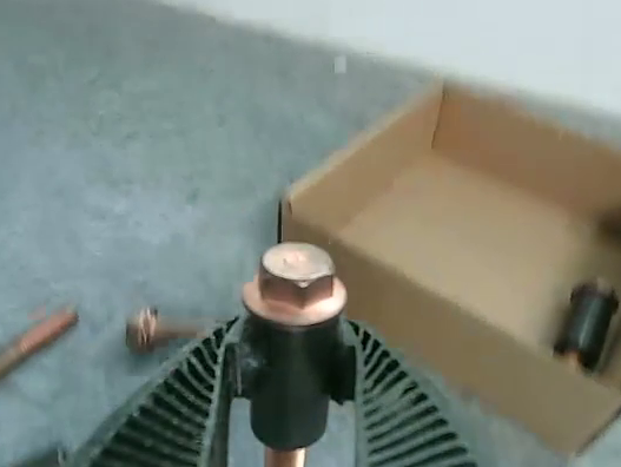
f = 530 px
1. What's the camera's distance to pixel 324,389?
~11.6 cm
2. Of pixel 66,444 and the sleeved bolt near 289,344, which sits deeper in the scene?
pixel 66,444
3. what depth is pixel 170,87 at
~38.8 cm
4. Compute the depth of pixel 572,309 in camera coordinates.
~24.0 cm
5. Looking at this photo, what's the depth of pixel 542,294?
~26.1 cm
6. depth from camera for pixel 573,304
~24.1 cm
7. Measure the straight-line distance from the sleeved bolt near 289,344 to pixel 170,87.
~32.5 cm
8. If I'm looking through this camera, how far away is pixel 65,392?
~21.1 cm
